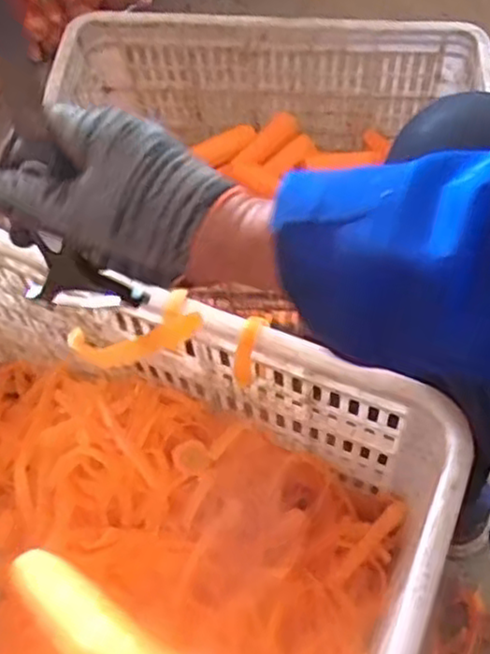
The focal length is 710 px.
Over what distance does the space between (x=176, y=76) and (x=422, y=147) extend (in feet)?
1.97

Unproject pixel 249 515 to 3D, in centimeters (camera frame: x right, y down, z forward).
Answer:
(0.6, 18.3, 70.8)

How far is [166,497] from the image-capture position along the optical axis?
2.346 feet

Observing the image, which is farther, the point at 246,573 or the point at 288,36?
the point at 288,36

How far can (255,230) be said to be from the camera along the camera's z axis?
360 mm

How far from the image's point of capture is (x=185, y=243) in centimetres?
35.9

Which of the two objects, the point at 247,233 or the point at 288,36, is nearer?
the point at 247,233

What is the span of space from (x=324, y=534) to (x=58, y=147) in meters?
0.53

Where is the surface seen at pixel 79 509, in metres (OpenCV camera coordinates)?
(-0.168, 0.186, 0.761)

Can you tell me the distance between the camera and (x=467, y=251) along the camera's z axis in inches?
12.64

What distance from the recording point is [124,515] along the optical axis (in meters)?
0.73

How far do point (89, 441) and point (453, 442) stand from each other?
1.258ft

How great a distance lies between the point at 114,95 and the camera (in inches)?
38.94

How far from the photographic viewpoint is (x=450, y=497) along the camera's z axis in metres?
0.51

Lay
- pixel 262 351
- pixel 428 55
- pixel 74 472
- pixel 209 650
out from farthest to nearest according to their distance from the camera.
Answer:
pixel 428 55
pixel 74 472
pixel 209 650
pixel 262 351

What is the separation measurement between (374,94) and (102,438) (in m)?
0.57

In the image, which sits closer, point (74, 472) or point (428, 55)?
point (74, 472)

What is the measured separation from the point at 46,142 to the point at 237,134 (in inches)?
24.58

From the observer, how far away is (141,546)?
72.2 cm

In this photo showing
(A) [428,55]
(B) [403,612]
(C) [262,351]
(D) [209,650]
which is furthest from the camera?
(A) [428,55]

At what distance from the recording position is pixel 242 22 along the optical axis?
882mm

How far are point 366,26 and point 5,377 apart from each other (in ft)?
2.07

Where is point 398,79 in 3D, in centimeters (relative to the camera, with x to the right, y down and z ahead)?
(20.7, -33.4, 92.0)
